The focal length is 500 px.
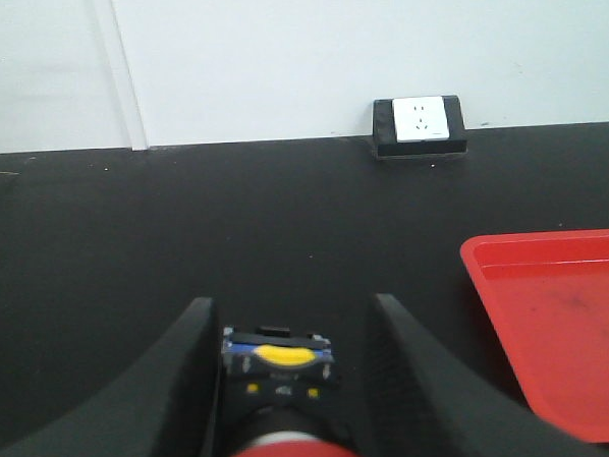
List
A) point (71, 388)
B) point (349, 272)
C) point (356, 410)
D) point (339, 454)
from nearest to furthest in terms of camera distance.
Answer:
point (339, 454), point (356, 410), point (71, 388), point (349, 272)

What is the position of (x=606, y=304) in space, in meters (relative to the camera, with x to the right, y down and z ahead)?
(0.315, 0.079, 0.542)

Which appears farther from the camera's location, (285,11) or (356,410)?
(285,11)

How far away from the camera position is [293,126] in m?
0.914

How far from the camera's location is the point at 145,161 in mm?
880

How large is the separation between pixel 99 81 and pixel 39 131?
0.525 ft

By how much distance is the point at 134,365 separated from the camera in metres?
0.085

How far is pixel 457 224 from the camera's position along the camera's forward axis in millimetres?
678

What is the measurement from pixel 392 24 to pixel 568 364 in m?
0.574

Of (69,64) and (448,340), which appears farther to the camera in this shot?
(69,64)

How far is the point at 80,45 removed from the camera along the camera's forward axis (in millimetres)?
820

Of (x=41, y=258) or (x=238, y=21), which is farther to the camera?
(x=238, y=21)

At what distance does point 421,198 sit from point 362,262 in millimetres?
172

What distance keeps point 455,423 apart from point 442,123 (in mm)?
826

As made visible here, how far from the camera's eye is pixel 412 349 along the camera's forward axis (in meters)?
0.094

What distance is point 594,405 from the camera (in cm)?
44.8

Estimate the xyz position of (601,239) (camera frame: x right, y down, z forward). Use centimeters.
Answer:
(34.0, 1.2, 59.1)

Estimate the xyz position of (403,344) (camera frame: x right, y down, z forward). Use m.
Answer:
(0.018, 0.021, 0.095)

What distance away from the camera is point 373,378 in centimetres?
11.4

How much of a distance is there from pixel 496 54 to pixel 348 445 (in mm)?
874

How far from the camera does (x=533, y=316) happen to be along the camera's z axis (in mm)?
535

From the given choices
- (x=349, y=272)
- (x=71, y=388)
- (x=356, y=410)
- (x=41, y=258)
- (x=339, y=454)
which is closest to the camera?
(x=339, y=454)

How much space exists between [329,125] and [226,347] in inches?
32.05
